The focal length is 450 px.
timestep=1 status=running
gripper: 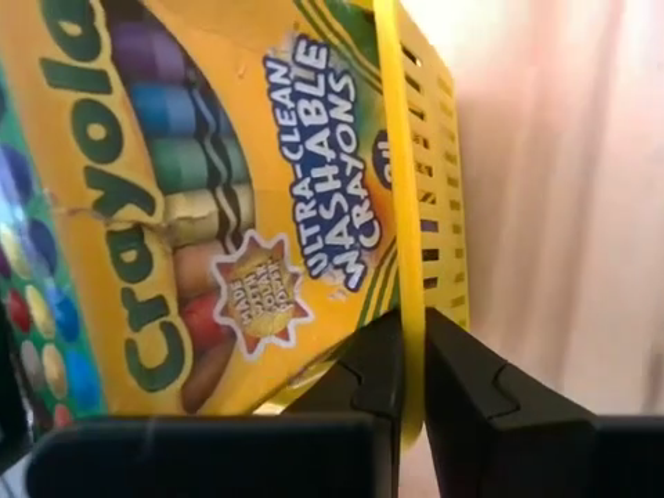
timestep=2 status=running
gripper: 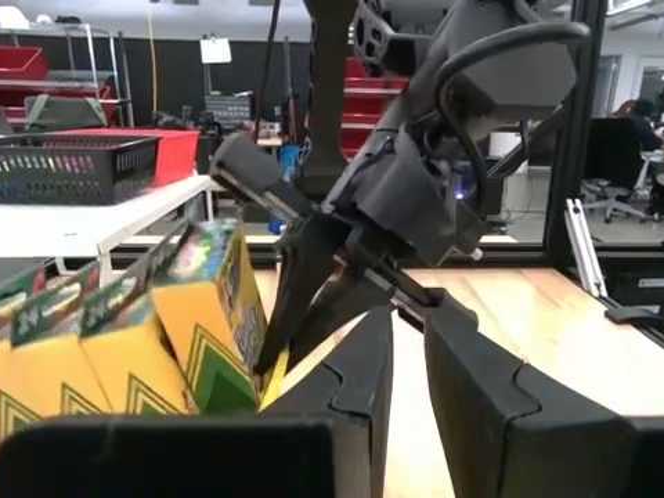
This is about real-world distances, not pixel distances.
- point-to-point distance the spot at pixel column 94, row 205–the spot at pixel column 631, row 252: 72.9 centimetres.
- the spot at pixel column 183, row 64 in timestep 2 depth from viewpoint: 369.6 centimetres.
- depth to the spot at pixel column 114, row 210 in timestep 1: 6.5 centimetres.
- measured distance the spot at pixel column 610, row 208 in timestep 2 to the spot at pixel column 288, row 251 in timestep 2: 393.7 centimetres.
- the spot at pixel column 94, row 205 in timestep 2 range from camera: 42.7 centimetres.
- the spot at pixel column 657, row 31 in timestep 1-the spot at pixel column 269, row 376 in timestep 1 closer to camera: The spot at pixel column 269, row 376 in timestep 1.
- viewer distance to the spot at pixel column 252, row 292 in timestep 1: 8.1 centimetres.
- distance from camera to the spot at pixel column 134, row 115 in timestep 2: 377.4 centimetres.
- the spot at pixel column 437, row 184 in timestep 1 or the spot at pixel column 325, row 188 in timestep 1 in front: The spot at pixel column 325, row 188 in timestep 1.
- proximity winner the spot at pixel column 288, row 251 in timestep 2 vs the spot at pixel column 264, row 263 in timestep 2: The spot at pixel column 288, row 251 in timestep 2.
